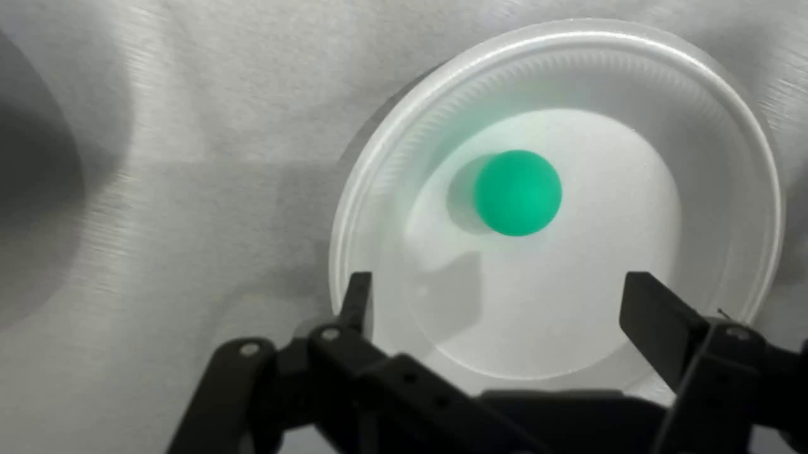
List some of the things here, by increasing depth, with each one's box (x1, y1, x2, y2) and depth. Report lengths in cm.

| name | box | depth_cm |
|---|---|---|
| green ball | [473, 150, 562, 236] | 19.9 |
| white foam bowl | [330, 20, 784, 402] | 23.9 |

